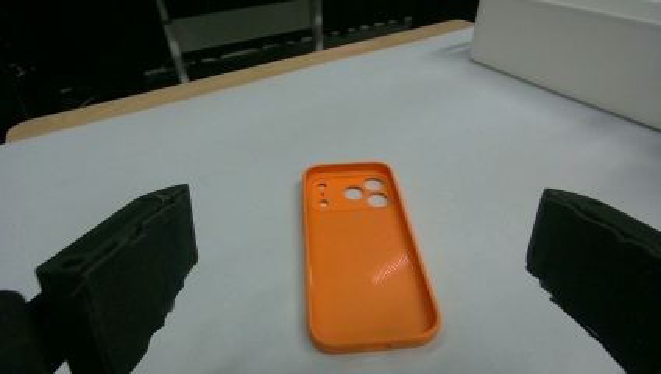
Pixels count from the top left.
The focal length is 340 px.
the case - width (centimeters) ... 7.7
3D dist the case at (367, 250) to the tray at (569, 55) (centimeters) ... 34.6
